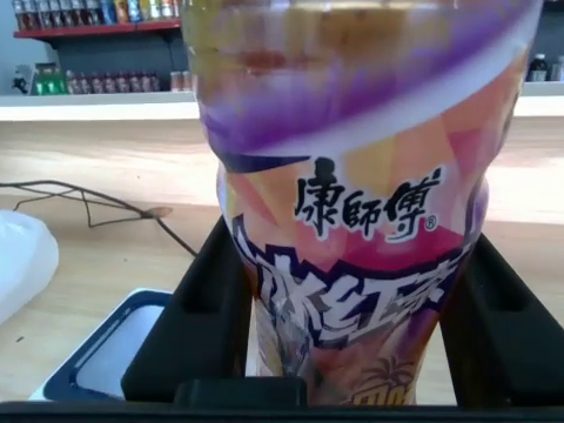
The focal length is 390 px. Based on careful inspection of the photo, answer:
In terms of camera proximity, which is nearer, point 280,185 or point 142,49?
point 280,185

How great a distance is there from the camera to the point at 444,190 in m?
0.067

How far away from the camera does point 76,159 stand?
2.199 ft

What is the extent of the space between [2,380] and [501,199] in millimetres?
537

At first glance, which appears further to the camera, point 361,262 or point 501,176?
point 501,176

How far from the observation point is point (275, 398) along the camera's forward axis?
0.061m

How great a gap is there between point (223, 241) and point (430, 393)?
9.42 inches

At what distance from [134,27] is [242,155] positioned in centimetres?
215.2

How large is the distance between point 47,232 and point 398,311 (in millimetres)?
469

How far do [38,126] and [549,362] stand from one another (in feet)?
2.499

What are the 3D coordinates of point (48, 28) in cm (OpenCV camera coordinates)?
(-116.0, -91.5, 201.2)

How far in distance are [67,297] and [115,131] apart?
292 mm

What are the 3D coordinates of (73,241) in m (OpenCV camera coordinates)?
(-0.287, 0.042, 0.556)

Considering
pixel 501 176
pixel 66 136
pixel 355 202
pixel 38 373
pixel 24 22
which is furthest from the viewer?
pixel 24 22

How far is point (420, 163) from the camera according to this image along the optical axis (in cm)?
6.3

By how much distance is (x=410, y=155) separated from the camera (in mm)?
62

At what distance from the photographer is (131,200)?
0.670m

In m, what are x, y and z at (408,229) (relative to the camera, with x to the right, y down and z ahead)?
(0.024, 0.003, 0.070)

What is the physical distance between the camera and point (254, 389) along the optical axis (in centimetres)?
6.2

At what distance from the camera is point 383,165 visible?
0.206 feet

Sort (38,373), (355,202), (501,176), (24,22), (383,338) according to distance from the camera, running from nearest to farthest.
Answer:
(355,202)
(383,338)
(38,373)
(501,176)
(24,22)

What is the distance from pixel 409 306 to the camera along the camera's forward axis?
0.271ft

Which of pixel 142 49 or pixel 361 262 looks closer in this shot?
pixel 361 262
